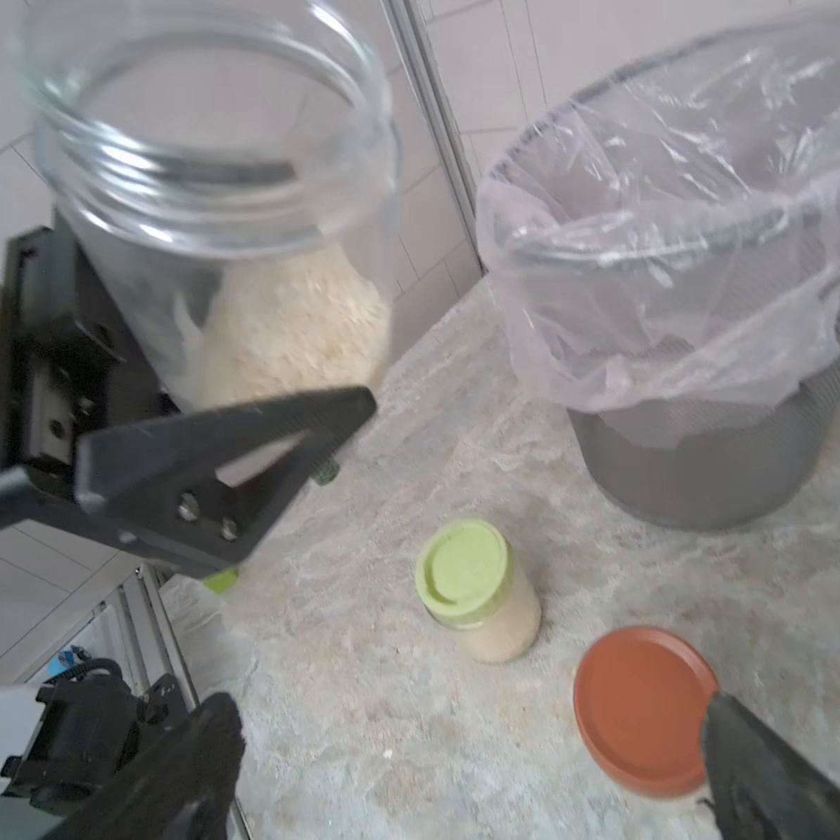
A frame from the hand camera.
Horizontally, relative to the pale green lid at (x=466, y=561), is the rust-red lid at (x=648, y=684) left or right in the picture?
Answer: Right.
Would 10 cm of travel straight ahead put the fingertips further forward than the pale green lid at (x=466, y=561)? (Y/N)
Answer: N.
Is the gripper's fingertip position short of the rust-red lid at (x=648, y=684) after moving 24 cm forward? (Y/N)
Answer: N.
